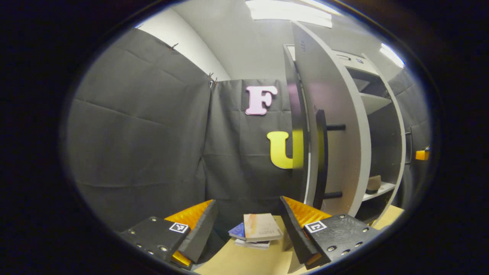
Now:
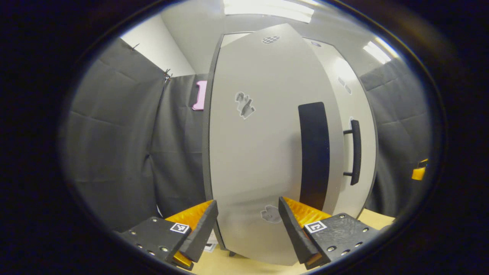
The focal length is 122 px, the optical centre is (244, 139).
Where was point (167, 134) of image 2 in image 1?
[221, 137]
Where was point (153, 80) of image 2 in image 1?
[200, 83]
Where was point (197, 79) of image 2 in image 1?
[245, 84]
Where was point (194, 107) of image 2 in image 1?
[247, 111]
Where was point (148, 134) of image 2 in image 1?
[201, 136]
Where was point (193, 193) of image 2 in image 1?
[245, 195]
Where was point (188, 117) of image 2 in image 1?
[242, 121]
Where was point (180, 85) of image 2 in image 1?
[228, 90]
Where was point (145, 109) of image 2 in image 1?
[196, 112]
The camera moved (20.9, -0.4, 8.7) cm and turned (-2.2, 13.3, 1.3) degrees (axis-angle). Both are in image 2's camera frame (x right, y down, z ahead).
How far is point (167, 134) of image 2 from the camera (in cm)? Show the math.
Same point in image 1: (221, 137)
Lens distortion: too large to triangulate
Estimated depth: about 87.4 cm
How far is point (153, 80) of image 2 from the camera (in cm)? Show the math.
Same point in image 1: (200, 83)
Lens distortion: too large to triangulate
Estimated depth: about 80.8 cm
